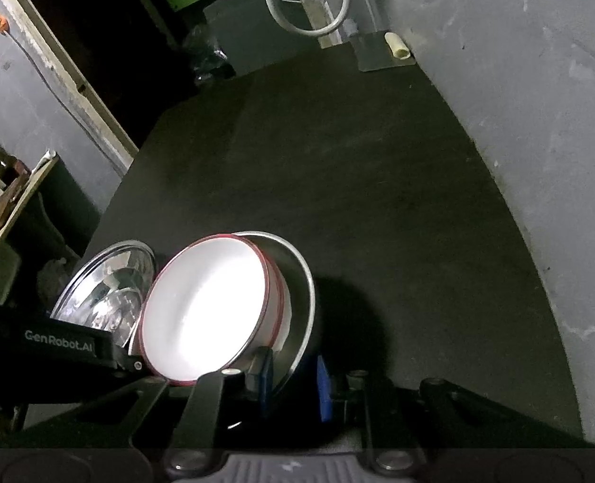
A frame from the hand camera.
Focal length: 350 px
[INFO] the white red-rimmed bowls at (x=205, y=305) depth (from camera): 17.3 cm.
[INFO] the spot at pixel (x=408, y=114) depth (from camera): 34.3 cm.
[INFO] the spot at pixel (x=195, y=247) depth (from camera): 18.7 cm.
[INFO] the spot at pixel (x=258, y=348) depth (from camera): 14.1 cm.
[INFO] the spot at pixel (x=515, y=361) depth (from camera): 15.7 cm.
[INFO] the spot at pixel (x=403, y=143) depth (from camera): 31.3 cm.
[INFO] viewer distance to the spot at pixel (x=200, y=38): 169.1 cm.
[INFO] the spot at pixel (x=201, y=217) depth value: 35.3 cm.
